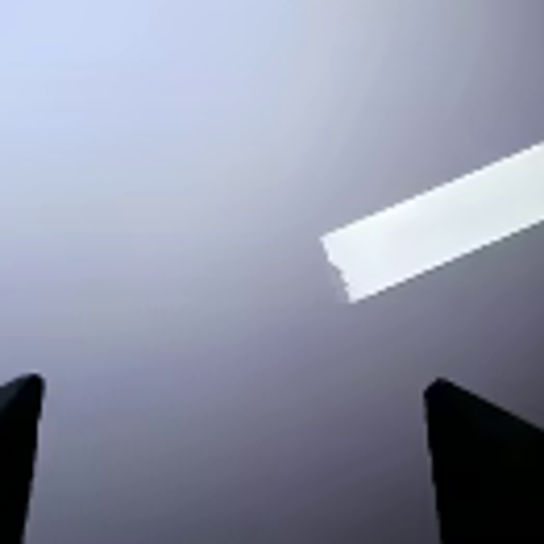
Report the depth value at the spot at (60, 242). [centimeters] Digits only. -> 36.5
Report the depth value at the spot at (284, 421). [centimeters] Digits only. -> 41.3
Report the depth value at the spot at (533, 155). [centimeters] Digits only. -> 40.9
Report the depth value at the spot at (209, 201). [centimeters] Digits only. -> 37.6
Report the depth value at the spot at (313, 122). [centimeters] Digits only. -> 37.7
Report the depth value at the spot at (355, 64). [centimeters] Digits only. -> 37.4
Where along the depth axis is the spot at (409, 396), counting from the camera? [centimeters] Digits only. -> 42.7
